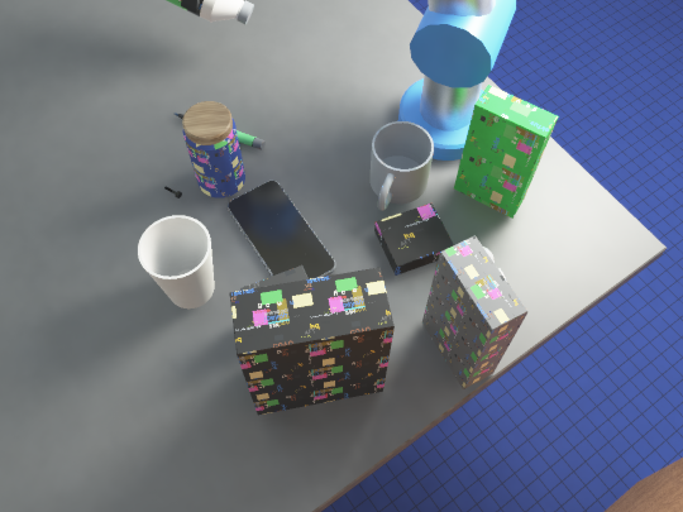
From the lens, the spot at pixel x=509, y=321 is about 27 inches away.
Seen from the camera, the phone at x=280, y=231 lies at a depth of 37 inches.
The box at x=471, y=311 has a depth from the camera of 28 inches.
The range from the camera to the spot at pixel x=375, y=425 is 33 inches.
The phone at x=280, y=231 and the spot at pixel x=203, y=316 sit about 6 inches from each other.
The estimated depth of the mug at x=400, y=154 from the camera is 39 inches.
